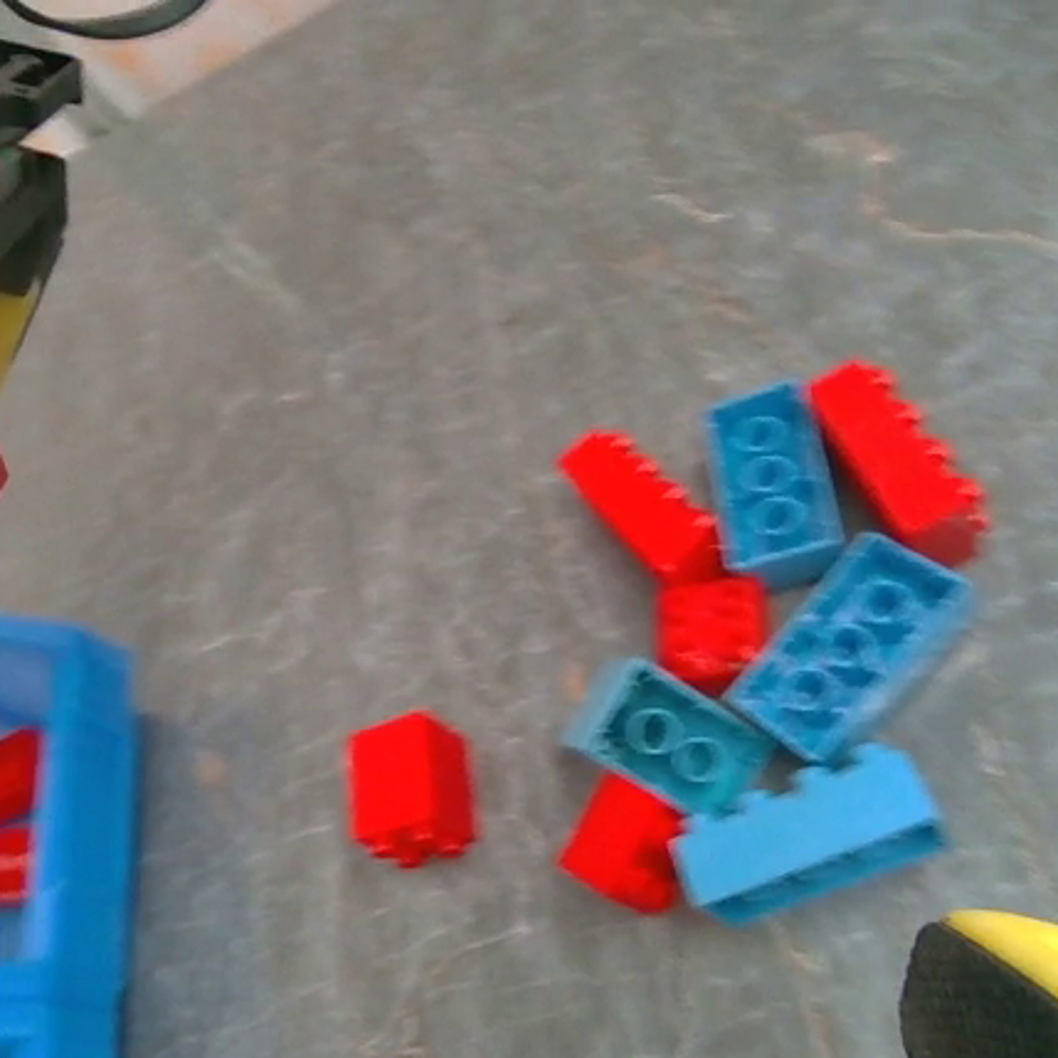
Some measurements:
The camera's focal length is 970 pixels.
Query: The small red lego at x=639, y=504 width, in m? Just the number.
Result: 0.026
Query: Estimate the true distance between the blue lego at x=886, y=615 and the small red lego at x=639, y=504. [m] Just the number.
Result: 0.084
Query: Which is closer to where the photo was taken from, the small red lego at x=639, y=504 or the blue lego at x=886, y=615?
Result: blue lego
